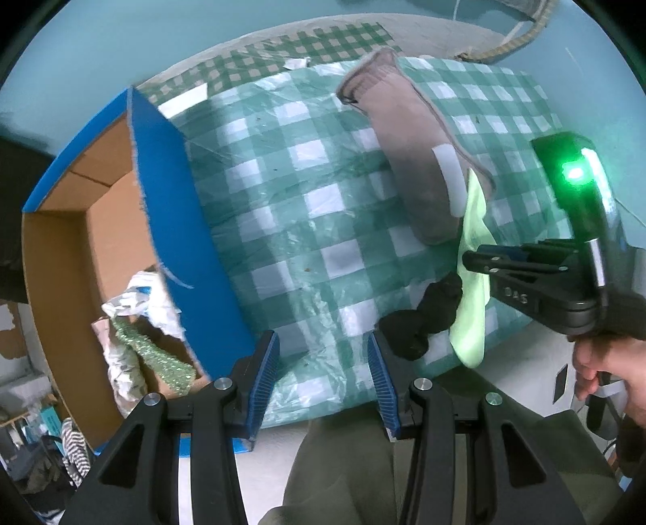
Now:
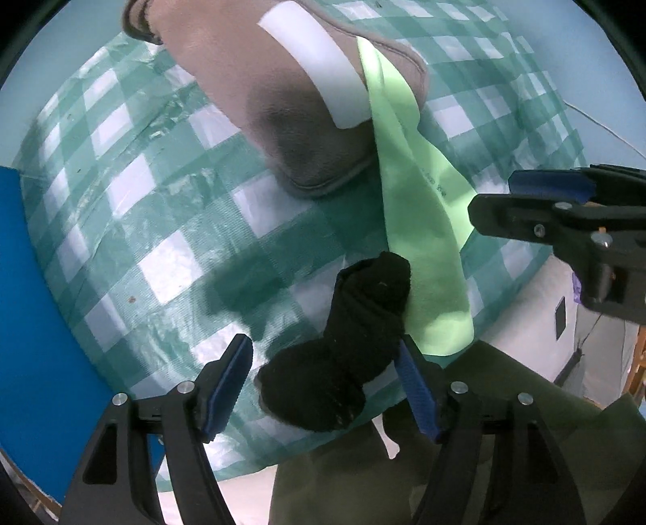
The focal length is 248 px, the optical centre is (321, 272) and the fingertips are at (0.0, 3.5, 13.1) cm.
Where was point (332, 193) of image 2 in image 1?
[438, 245]
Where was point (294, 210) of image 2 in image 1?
[418, 248]
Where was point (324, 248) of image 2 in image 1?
[427, 272]
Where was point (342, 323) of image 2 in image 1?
[427, 302]
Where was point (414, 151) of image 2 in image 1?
[479, 232]
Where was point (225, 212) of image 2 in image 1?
[384, 238]
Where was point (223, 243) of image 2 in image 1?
[379, 255]
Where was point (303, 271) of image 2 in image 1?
[415, 280]
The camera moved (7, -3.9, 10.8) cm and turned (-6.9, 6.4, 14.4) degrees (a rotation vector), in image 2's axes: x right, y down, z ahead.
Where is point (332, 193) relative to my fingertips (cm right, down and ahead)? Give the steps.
Same point in image 1: (438, 245)
Lens distortion: too large to triangulate
Depth by eye: about 12.3 cm
Right of the camera: about 0.5 cm
Down from the camera: about -4.1 cm
From the fingertips = (right, down, depth) - fingertips = (0.5, -4.1, 12.3) - (0.0, 3.5, 13.1) = (0.5, -7.6, -0.8) cm
Would closing now pinch that exact spot? no
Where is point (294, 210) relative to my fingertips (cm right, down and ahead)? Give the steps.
Same point in image 1: (418, 248)
Lens distortion: too large to triangulate
Depth by eye: about 12.2 cm
Right of the camera = (x - centre x) * depth / focal length = (294 - 321) * 12.2 / 248 = -1.3 cm
Down from the camera = (y - centre y) * depth / focal length = (210 - 272) * 12.2 / 248 = -3.0 cm
From the fingertips = (right, down, depth) - fingertips = (-1.3, -3.0, 12.2) - (0.0, 3.5, 13.1) = (-1.3, -6.5, -0.9) cm
Would closing now pinch that exact spot? no
